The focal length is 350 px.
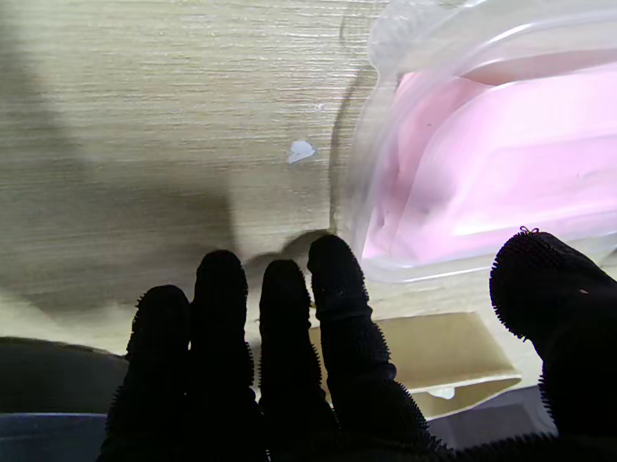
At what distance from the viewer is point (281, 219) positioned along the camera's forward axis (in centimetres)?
12.8

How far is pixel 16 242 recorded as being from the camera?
0.12 m

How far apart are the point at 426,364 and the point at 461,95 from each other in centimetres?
15.3

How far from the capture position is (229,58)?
82 mm

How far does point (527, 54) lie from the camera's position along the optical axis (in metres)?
0.09

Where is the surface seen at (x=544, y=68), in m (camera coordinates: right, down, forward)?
(0.067, -0.046, 0.097)

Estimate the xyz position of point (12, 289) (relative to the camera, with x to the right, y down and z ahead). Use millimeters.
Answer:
(-112, 22, 135)

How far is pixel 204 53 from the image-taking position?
0.264 ft

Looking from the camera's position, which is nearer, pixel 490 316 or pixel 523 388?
pixel 490 316

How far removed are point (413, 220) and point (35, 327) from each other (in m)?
0.17

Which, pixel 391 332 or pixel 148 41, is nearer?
pixel 148 41

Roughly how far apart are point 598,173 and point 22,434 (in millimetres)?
405

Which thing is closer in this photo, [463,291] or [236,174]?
[236,174]

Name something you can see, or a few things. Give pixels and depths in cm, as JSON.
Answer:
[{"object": "lid", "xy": [549, 147], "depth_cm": 12.2}]

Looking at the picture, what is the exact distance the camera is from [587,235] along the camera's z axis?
16.9cm

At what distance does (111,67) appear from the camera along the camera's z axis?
80 mm

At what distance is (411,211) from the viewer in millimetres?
136

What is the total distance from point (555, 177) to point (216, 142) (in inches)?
5.07
